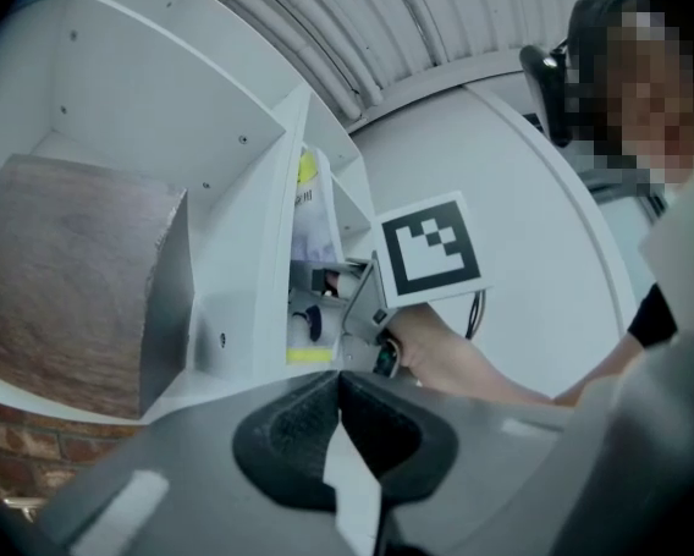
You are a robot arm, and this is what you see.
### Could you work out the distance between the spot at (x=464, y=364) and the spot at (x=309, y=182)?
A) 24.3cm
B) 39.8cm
A) 24.3cm

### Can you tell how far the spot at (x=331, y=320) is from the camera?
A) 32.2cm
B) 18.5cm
B) 18.5cm

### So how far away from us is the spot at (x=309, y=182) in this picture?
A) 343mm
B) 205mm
B) 205mm

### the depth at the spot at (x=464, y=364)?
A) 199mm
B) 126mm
B) 126mm

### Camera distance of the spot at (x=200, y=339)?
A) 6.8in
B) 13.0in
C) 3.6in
A) 6.8in

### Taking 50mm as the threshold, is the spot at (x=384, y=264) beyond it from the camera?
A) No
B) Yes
B) Yes

